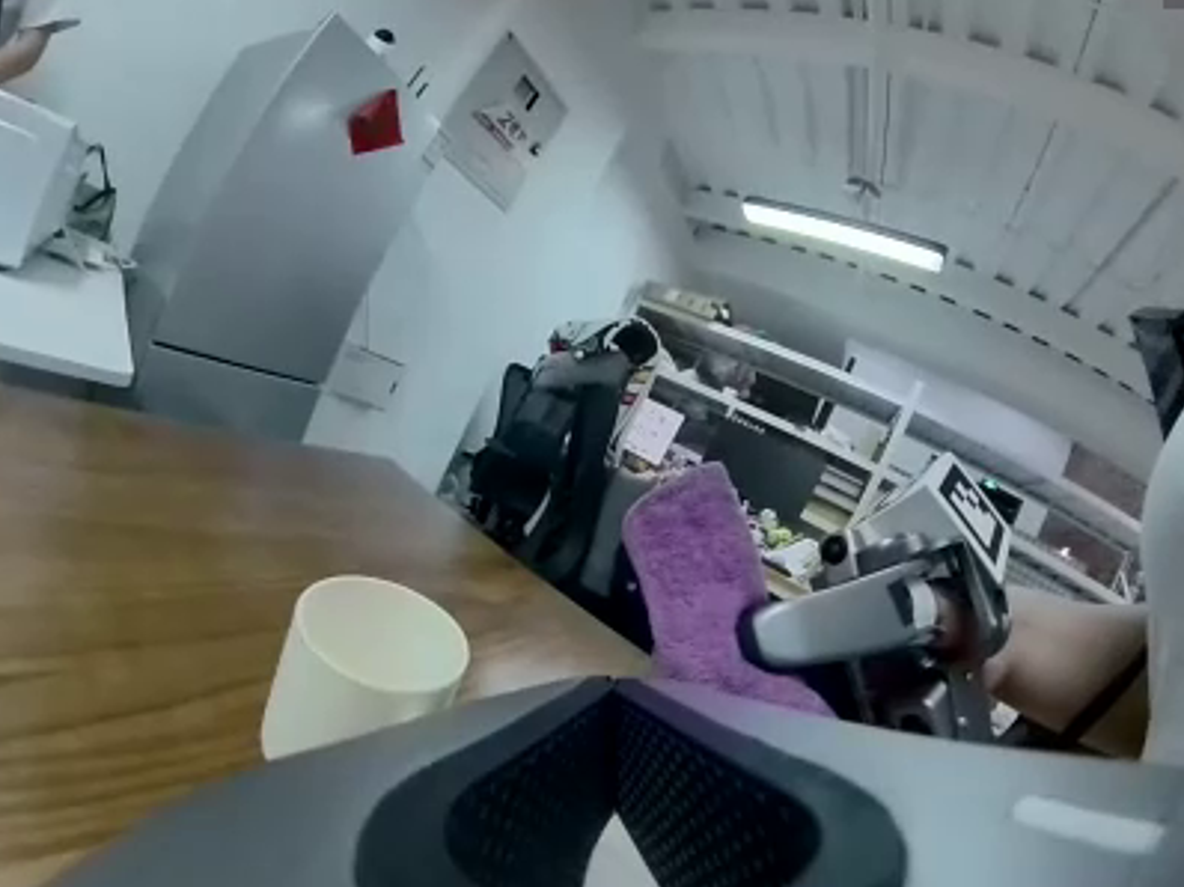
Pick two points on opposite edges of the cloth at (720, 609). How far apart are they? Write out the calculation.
Actual size: about 4.6 cm
Edge pixels: (656, 637), (766, 590)
Apparent size = sqrt((766 - 656)^2 + (637 - 590)^2) = 120 px
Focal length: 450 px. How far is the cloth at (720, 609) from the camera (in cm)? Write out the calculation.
Distance from the camera = focal length * actual size / apparent size = 450 * 4.6 / 120 = 17.2 cm
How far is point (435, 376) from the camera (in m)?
2.035
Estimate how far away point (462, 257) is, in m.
1.839
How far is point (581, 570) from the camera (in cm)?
132.9
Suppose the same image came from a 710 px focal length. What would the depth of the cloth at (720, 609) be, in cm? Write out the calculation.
Distance from the camera = focal length * actual size / apparent size = 710 * 4.6 / 120 = 27.2 cm
